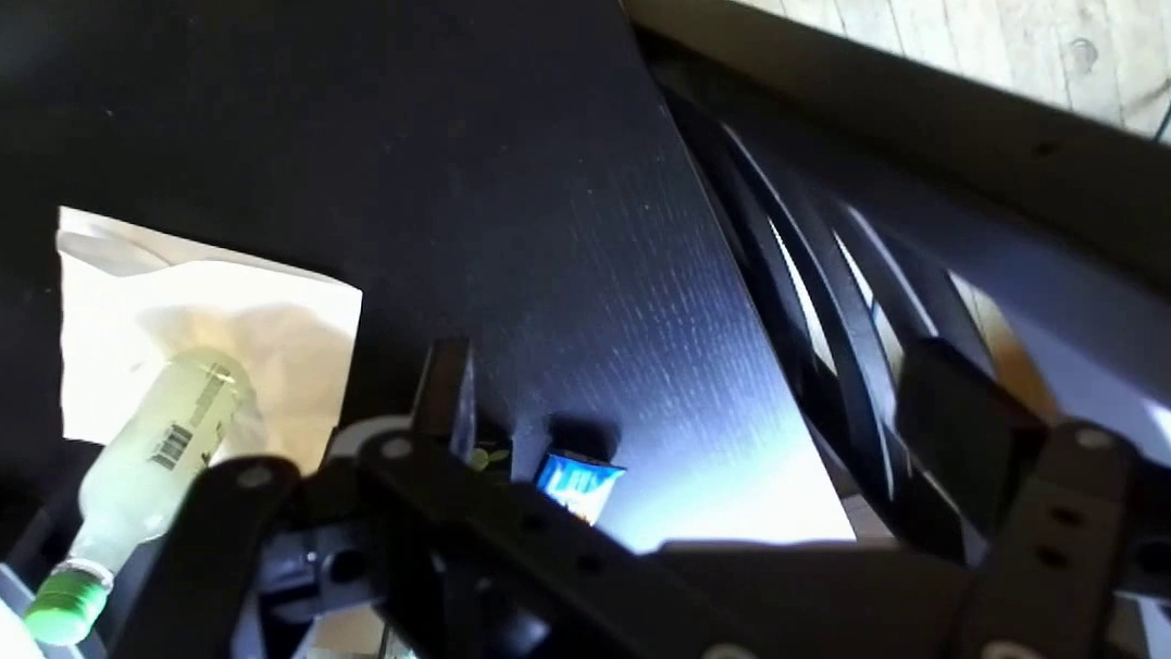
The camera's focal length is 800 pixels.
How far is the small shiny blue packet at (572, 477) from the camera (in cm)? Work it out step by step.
True size ≈ 4.6 cm
Endpoints: (544, 461), (608, 497)
Size in the image = √((608 - 544)² + (497 - 461)²) = 73 px
Distance = focal length × true size / size in the image = 800 × 4.6 / 73 = 50.4 cm
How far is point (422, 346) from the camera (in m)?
0.457
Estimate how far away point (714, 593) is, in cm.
8.7
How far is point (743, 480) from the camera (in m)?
0.506
